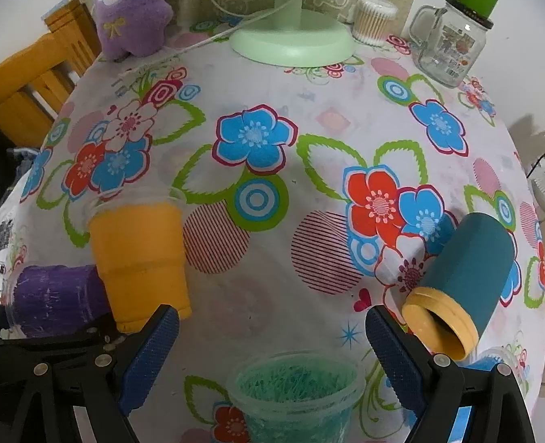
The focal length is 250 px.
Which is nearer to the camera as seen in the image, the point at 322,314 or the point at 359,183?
the point at 322,314

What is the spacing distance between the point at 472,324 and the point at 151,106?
353 mm

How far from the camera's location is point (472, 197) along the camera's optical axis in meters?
0.201

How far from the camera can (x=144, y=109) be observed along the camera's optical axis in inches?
9.46

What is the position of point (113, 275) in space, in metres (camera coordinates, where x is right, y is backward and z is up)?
(-0.094, -0.123, -0.030)

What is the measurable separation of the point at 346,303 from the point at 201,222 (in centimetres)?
12.7

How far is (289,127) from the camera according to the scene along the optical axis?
0.223 m

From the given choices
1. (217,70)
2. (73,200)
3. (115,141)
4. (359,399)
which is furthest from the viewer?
(217,70)

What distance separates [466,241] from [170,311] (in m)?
0.197

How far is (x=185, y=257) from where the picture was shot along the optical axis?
0.595 feet

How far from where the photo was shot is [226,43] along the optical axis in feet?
0.930

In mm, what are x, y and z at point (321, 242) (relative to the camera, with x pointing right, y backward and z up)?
(37, -185, -16)

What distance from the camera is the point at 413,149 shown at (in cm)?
21.8

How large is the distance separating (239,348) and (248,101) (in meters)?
0.228

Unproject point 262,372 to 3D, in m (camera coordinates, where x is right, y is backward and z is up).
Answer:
(-0.006, -0.134, -0.093)

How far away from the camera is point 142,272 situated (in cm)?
13.0

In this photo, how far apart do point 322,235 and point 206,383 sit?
0.143 m

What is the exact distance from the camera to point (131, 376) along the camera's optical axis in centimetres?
6.1

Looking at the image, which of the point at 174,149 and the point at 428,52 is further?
the point at 428,52

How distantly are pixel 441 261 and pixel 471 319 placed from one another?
0.161ft

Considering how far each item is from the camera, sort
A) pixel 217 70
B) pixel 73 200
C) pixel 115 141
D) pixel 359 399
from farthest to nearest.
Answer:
pixel 217 70 > pixel 115 141 > pixel 73 200 > pixel 359 399

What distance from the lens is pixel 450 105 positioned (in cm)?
25.1

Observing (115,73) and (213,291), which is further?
(115,73)
